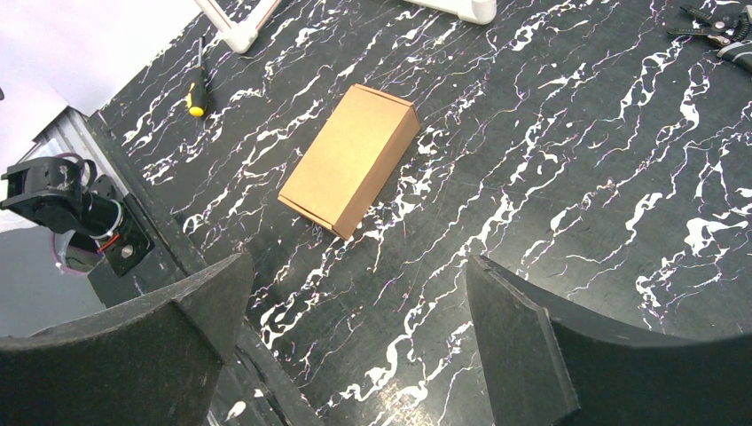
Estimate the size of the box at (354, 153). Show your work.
Physical size ≈ 18.3 cm
Endpoints: (311, 220), (391, 96)
Size in pixels = sqrt((391 - 311)^2 + (220 - 96)^2) = 148 px
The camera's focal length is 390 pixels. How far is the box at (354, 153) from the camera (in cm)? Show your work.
Distance from the camera = focal length * physical size / size in pixels = 390 * 18.3 / 148 = 48.2 cm
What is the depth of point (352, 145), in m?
0.472
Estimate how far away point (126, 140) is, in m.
0.682
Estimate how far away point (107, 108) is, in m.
0.731
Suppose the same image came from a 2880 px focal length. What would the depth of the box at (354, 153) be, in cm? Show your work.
Distance from the camera = focal length * physical size / size in pixels = 2880 * 18.3 / 148 = 356.1 cm
